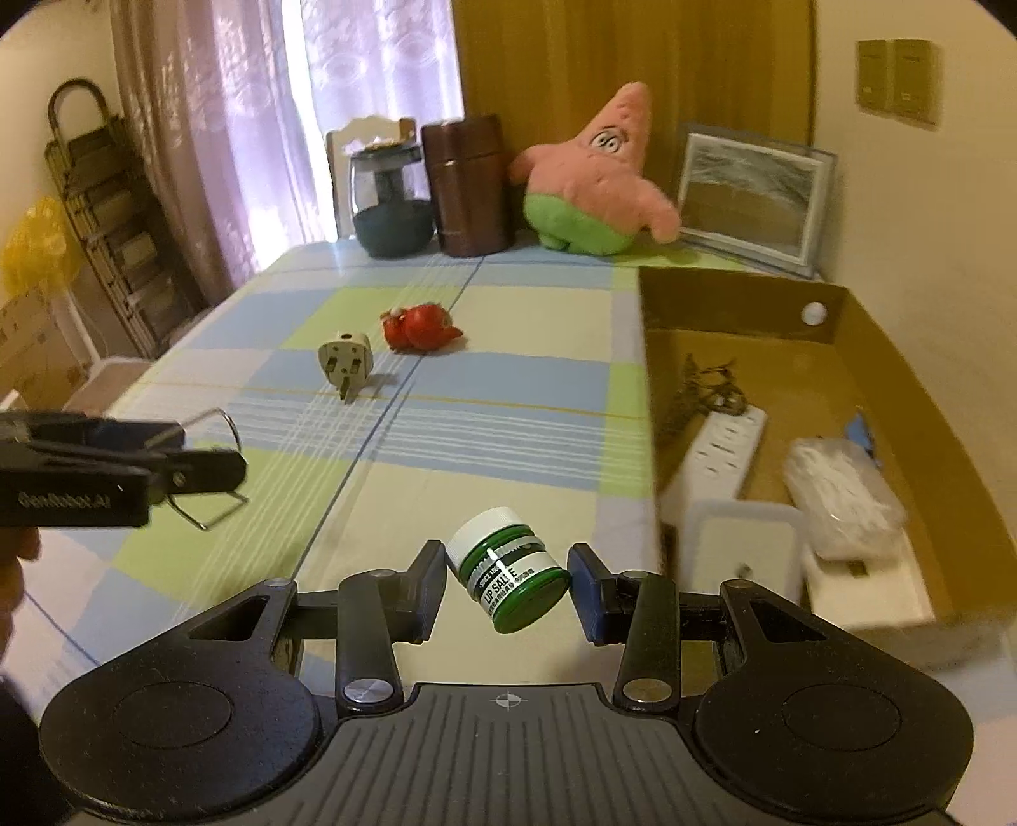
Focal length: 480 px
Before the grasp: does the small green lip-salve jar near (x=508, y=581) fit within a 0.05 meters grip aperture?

Yes

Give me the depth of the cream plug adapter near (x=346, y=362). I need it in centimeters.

I'd say 39.1 centimeters.

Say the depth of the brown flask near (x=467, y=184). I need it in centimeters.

Its depth is about 55.1 centimeters.

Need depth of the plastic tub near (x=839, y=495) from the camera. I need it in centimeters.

Roughly 22.1 centimeters.

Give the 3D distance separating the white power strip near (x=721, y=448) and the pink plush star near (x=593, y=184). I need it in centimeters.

Straight line: 37.2 centimeters.

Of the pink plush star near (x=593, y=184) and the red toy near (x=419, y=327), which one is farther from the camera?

The pink plush star, by depth.

